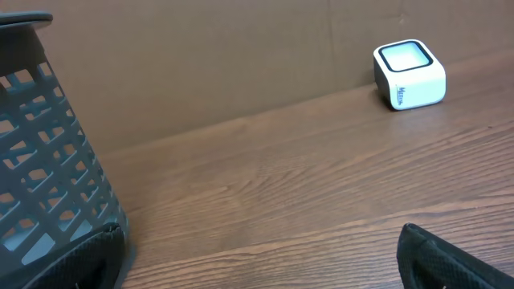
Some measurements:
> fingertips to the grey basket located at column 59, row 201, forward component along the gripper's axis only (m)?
0.107m
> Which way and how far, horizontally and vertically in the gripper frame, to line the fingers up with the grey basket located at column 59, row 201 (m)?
left 0.171m / down 0.069m
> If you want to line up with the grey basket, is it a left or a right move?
left
